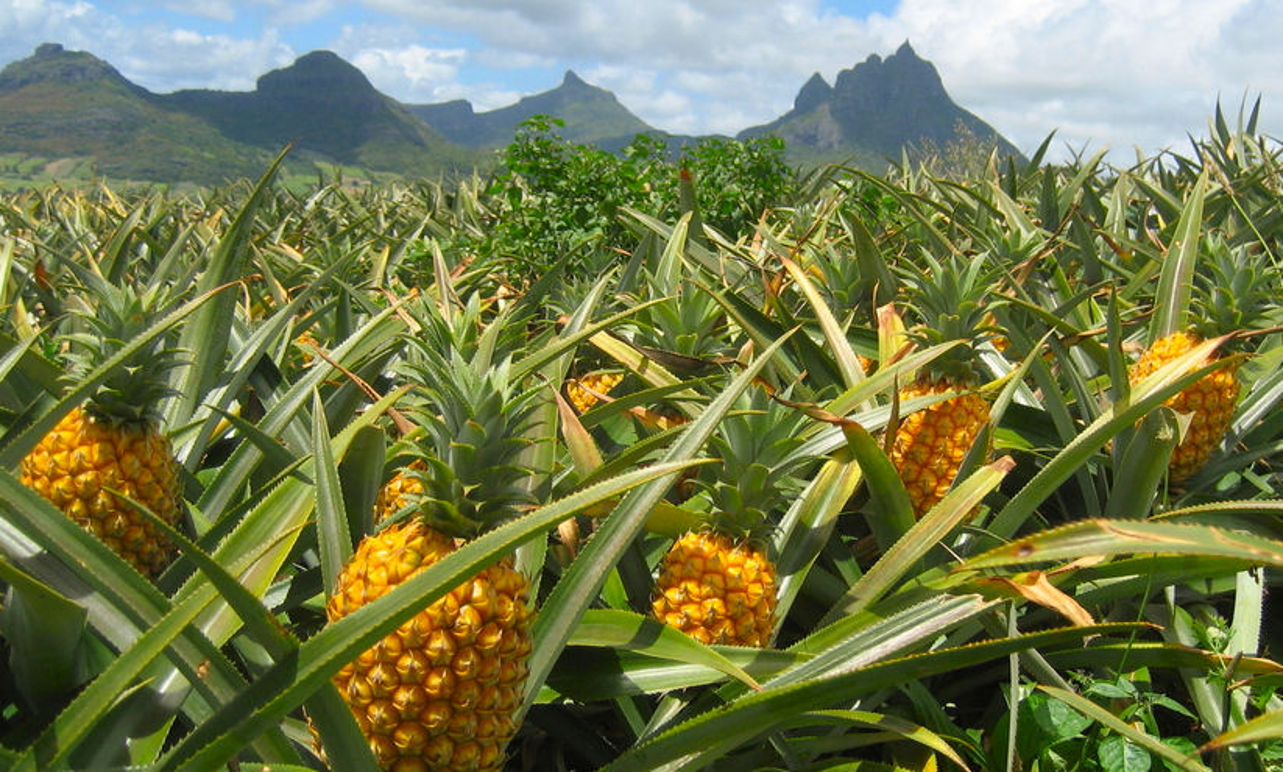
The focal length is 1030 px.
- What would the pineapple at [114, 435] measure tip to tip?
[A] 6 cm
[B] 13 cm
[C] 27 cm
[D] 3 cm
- C
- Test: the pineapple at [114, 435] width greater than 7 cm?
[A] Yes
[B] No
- A
